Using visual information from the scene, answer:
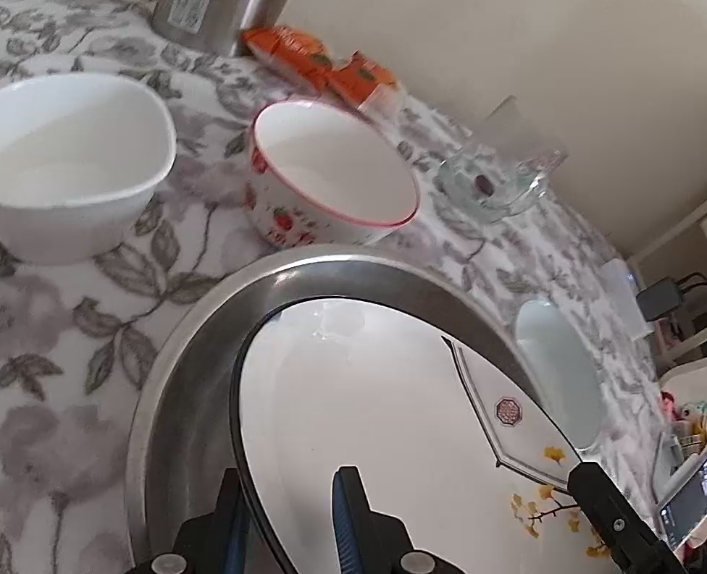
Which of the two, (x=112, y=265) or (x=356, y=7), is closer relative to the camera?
(x=112, y=265)

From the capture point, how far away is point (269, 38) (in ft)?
1.230

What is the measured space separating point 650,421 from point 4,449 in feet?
2.076

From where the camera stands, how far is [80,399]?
17.1 centimetres

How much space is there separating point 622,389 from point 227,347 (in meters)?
0.469

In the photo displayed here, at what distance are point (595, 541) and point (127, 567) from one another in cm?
21.2

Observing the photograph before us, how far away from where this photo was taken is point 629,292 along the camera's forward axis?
54.4cm

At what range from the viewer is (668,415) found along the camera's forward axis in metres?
0.512

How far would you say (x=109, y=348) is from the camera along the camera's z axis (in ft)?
0.628

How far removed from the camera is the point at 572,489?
0.168 metres

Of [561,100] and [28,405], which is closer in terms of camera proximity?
[28,405]

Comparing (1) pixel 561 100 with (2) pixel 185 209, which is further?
(1) pixel 561 100

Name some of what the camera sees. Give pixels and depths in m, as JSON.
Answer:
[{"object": "red-rimmed strawberry-print bowl", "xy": [332, 181], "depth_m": 0.327}, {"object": "large round stainless-steel basin", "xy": [173, 420], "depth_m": 0.137}, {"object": "white squarish bowl", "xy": [68, 166], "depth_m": 0.234}]

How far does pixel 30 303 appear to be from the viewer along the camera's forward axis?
7.10 inches

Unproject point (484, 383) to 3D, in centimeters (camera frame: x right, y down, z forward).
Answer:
(6.3, 4.3, 20.2)

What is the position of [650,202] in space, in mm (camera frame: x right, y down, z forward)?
(519, -170, 642)

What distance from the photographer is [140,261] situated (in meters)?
0.226

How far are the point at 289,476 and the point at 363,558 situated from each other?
52mm
